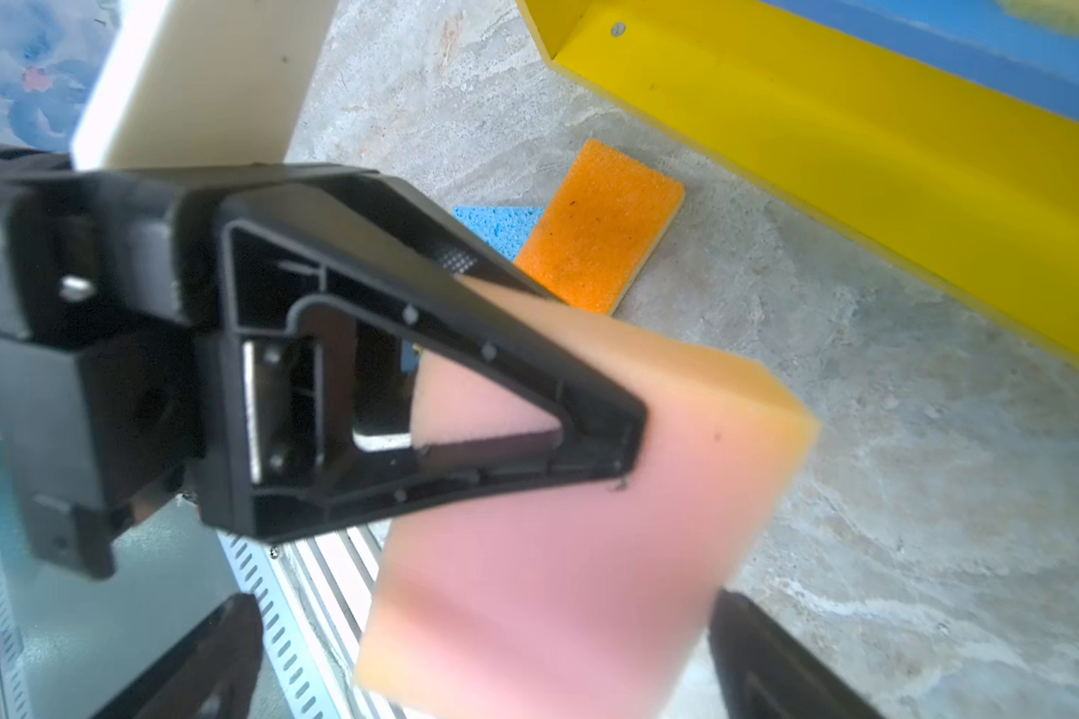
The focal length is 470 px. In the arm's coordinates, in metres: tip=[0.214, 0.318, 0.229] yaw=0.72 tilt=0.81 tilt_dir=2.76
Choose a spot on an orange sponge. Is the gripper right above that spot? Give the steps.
Orange sponge: pixel (613, 208)
Where the gripper would land: (501, 605)
Offset right in the picture: about 0.004 m
Offset up in the picture: about 0.173 m
Picture right, in the arm's axes = (cos(yaw), sin(yaw)) = (cos(0.72), sin(0.72)) = (0.752, 0.659)
Picture up, in the arm's axes = (-sin(yaw), cos(yaw)) = (-0.659, 0.752)
Move = offset right * picture right + offset up * picture up = 0.004 * (0.752, 0.659) + 0.173 * (-0.659, 0.752) = (-0.111, 0.133) m
New position = tip + move = (0.214, 0.318) + (-0.111, 0.133) = (0.103, 0.451) m
Length of the move = sqrt((-0.111)^2 + 0.133^2) = 0.173 m
Lined up (within 0.02 m)? 0.173 >= 0.02, so no
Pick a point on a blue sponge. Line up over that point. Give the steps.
Blue sponge: pixel (504, 226)
Where the gripper would land: (501, 605)
Offset right in the picture: about -0.073 m
Offset up in the picture: about 0.184 m
Picture right, in the arm's axes = (cos(yaw), sin(yaw)) = (cos(0.72), sin(0.72)) = (0.752, 0.659)
Picture up, in the arm's axes = (-sin(yaw), cos(yaw)) = (-0.659, 0.752)
Move = offset right * picture right + offset up * picture up = -0.073 * (0.752, 0.659) + 0.184 * (-0.659, 0.752) = (-0.176, 0.090) m
New position = tip + move = (0.214, 0.318) + (-0.176, 0.090) = (0.038, 0.408) m
Length of the move = sqrt((-0.176)^2 + 0.090^2) = 0.198 m
Lined up before the move (within 0.02 m)? 0.198 >= 0.02, so no
